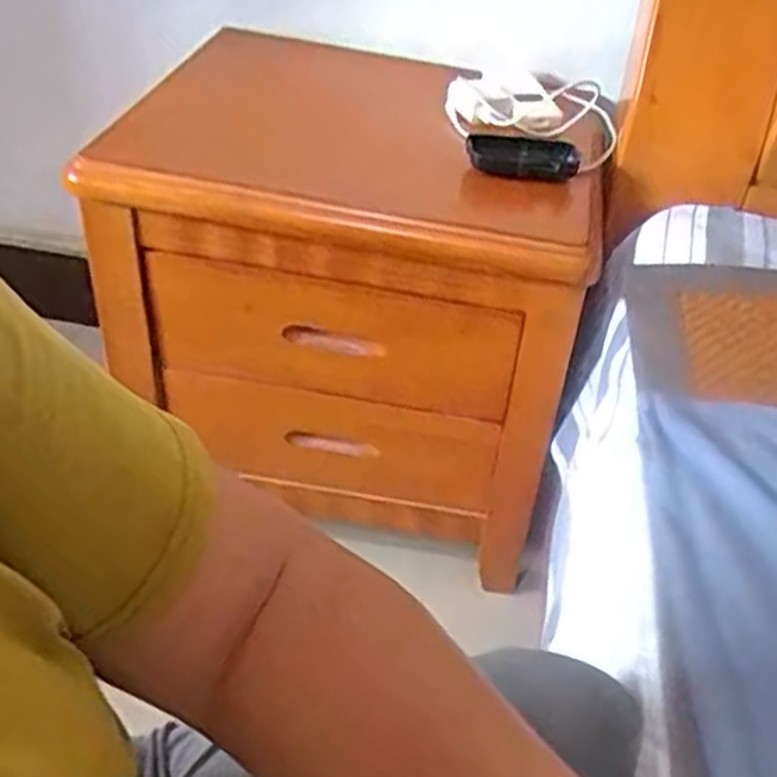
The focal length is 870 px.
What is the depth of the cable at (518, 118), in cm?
99.1
